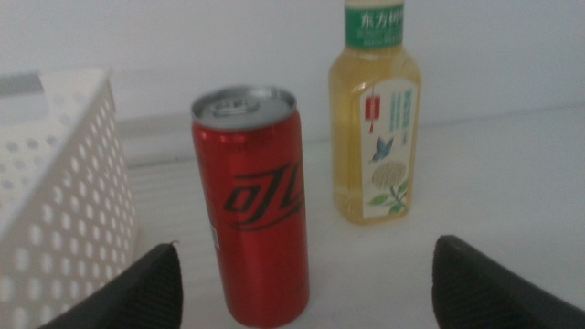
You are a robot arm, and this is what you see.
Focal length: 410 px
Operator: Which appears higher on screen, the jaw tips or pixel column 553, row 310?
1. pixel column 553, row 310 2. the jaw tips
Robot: 2.
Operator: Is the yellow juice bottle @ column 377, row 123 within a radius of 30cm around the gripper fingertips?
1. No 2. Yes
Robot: 2.
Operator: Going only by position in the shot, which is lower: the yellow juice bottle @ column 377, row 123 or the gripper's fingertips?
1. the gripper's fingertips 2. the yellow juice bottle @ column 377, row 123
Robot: 1.
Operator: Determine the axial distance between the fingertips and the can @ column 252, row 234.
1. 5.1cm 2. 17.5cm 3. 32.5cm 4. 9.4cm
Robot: 4.
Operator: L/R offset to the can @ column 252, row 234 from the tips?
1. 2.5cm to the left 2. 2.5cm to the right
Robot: 1.
